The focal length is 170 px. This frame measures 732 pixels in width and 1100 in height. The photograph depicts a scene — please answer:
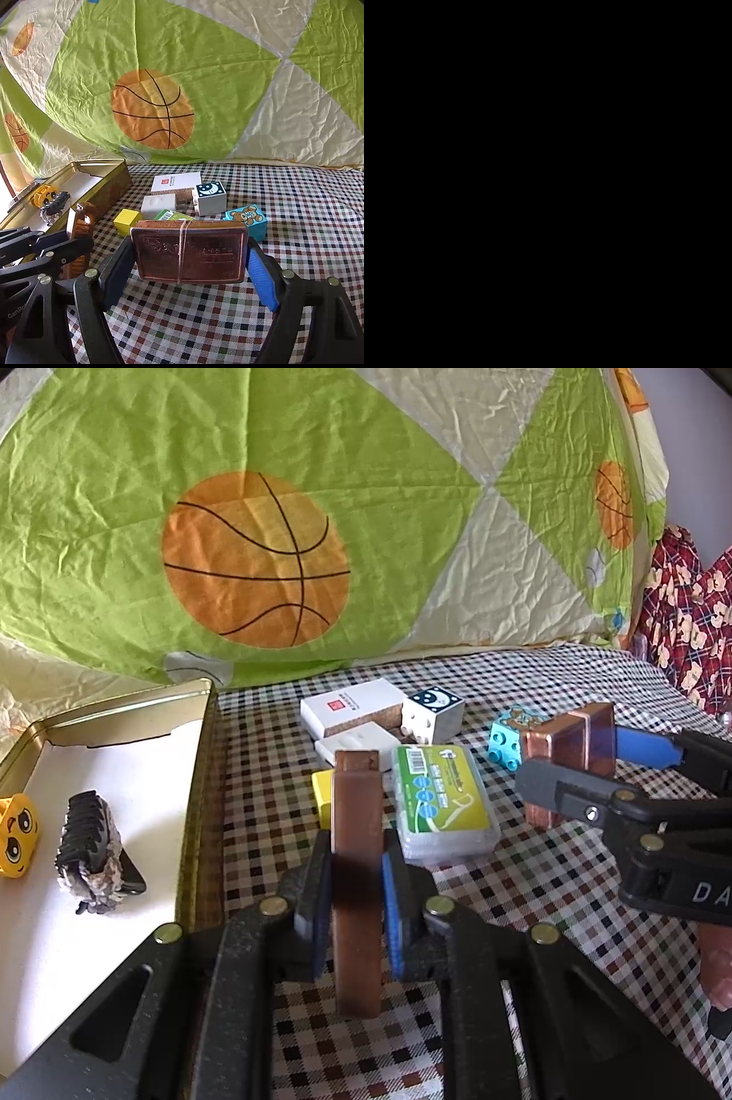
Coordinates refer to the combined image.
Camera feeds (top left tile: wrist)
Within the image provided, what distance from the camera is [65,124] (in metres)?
0.34

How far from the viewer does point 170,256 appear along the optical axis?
0.325ft

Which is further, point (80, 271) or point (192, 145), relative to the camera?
point (192, 145)

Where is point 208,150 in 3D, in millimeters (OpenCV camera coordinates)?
(49, -58, 306)

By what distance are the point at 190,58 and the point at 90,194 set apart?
260mm

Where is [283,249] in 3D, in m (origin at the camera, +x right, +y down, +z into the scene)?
(0.111, 0.073, 0.154)

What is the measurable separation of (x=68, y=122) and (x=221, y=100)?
13.41 inches

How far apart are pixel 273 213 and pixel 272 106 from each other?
17.3 cm

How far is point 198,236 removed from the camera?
96mm

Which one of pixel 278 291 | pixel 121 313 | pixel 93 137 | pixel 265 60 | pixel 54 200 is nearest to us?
pixel 278 291

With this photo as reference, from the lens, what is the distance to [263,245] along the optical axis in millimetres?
165

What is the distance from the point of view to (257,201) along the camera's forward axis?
232 millimetres

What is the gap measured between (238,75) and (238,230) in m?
0.24

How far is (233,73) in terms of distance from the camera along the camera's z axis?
0.22m

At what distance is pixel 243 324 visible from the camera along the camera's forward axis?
9.9cm

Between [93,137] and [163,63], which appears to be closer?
[163,63]

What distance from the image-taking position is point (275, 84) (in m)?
0.22
